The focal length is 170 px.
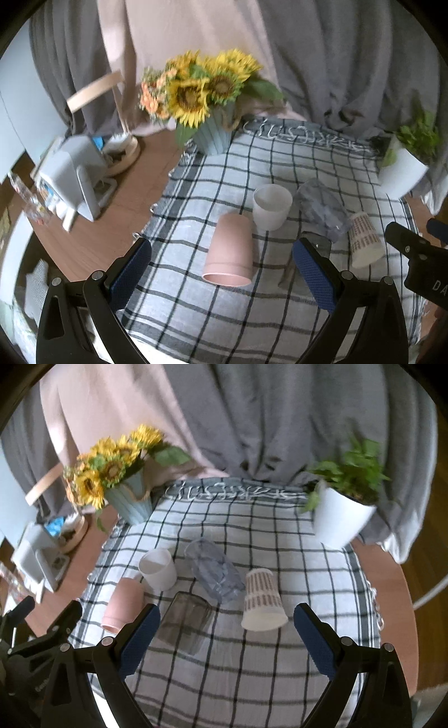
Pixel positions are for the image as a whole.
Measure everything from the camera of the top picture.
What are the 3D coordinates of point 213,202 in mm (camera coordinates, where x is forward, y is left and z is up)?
(364, 18, -26)

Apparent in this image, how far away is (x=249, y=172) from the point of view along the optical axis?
410 millimetres

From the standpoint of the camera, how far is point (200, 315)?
22.2cm

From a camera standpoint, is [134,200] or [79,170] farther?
[134,200]

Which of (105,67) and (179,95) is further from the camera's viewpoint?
(105,67)

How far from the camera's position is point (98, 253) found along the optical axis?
1.001 feet

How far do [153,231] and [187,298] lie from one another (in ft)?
0.504

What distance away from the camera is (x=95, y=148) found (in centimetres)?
32.5

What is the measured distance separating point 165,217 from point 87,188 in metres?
0.209

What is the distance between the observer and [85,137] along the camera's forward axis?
299mm

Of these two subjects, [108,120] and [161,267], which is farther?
[108,120]

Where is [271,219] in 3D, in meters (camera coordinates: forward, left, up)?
(0.275, -0.081, -0.048)

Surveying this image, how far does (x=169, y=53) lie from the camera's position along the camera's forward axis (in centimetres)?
34.5

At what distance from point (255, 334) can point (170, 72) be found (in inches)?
18.84

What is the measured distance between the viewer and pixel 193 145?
507mm

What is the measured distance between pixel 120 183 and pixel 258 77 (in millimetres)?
487

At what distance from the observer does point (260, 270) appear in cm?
26.5
